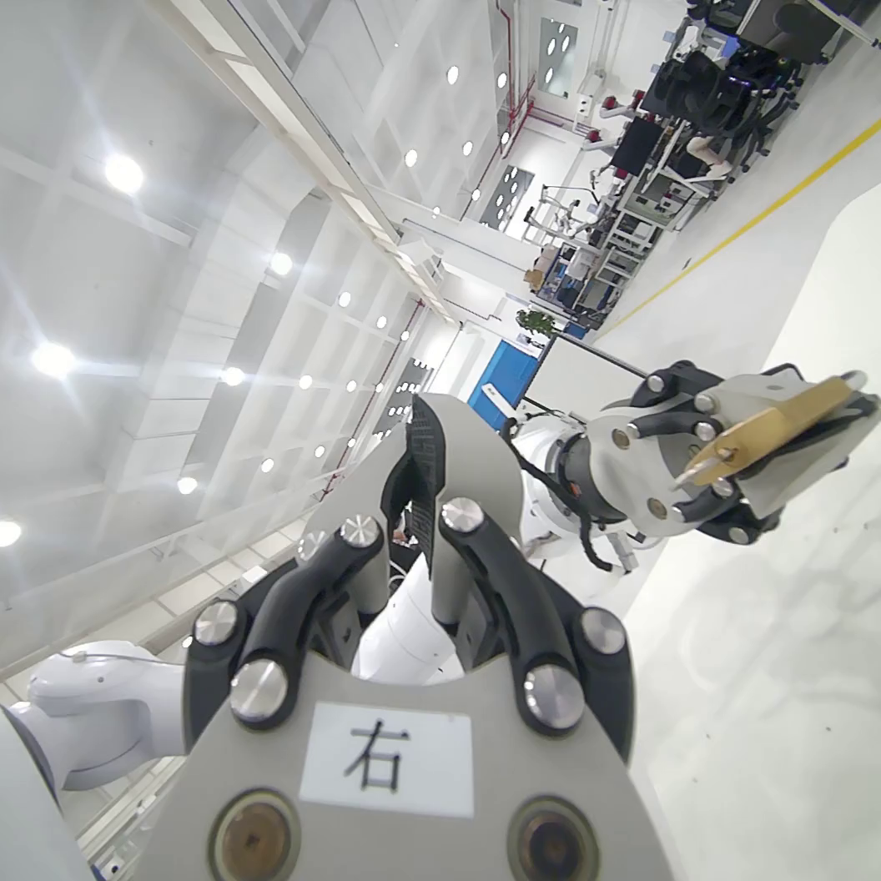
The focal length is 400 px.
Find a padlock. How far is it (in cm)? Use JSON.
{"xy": [777, 425], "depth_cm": 12.0}
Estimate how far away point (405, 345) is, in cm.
719.7
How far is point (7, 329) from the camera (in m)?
2.706
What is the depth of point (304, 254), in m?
4.639
